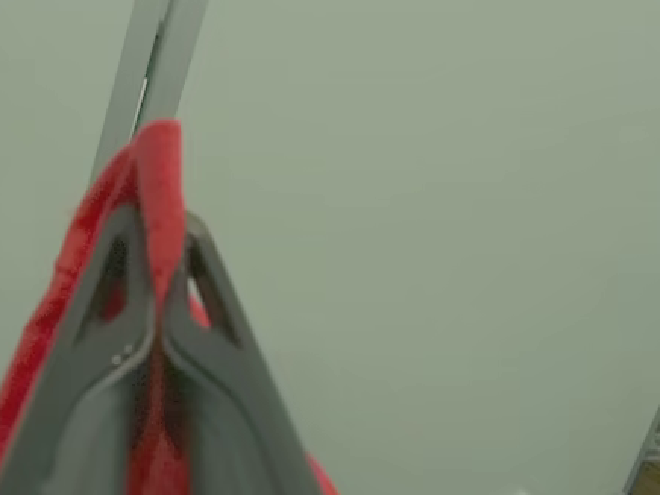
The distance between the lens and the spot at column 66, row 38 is 0.49 metres.
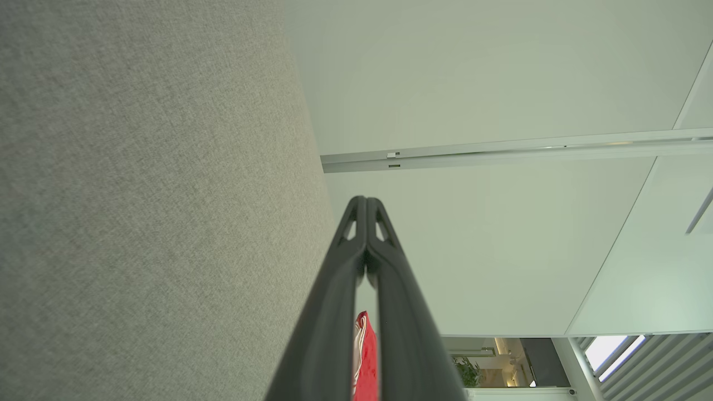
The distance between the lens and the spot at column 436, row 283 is 1.06 metres.
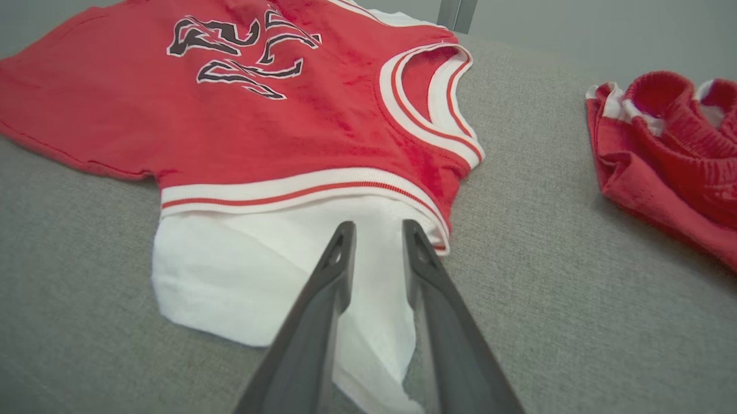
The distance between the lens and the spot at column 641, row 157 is 0.17 metres.
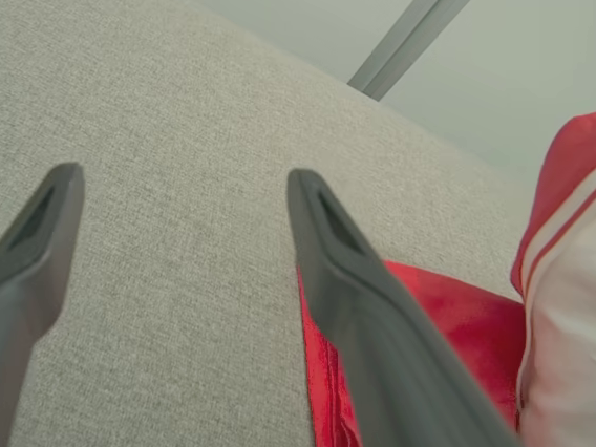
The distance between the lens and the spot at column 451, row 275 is 0.35 metres.
